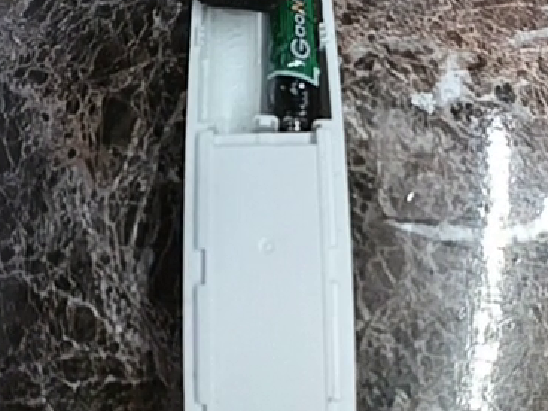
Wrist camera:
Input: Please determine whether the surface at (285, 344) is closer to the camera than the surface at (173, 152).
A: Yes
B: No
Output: A: Yes
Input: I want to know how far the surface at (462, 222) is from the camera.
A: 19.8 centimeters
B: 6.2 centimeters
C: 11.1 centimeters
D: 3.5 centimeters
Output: C: 11.1 centimeters
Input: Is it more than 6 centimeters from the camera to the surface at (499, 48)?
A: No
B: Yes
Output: B: Yes
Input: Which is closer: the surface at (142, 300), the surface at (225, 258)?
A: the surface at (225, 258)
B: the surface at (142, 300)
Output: A: the surface at (225, 258)
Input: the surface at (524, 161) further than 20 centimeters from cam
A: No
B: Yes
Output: A: No
